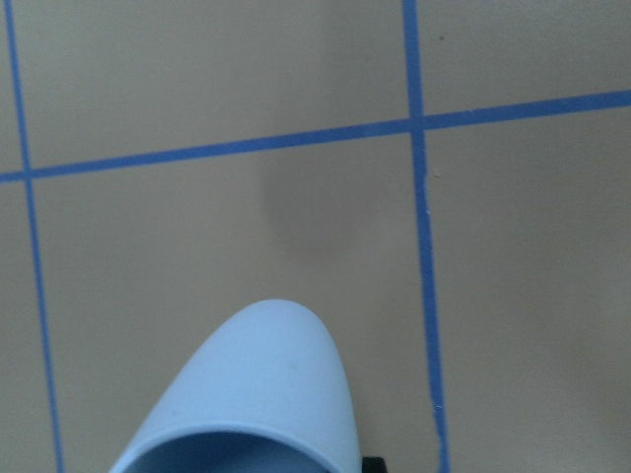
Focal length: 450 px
Question: Say the depth of the point at [86, 18].
A) 16.0 inches
B) 34.9 inches
Answer: A

Question: Please determine how far apart the point at [263, 265] and the point at [412, 151] are.
A) 5.7 inches
B) 3.0 inches
C) 1.5 inches
Answer: A

Question: Tell me how far into the scene the point at [401, 99] sits, measured from the camera.
A) 7.2 inches
B) 2.3 inches
C) 12.7 inches
D) 4.1 inches
Answer: C

Question: Taking depth into account, what's the distance between the point at [86, 18] and the point at [401, 99]?
A) 22.8 inches
B) 11.6 inches
C) 44.9 inches
Answer: B

Question: How far is the point at [616, 34] from where the picture was taken?
A) 11.0 inches
B) 21.5 inches
C) 5.6 inches
D) 42.0 inches
Answer: A

Question: What's the distance to the point at [365, 60] from the camera position?
A) 7.7 inches
B) 13.0 inches
Answer: B

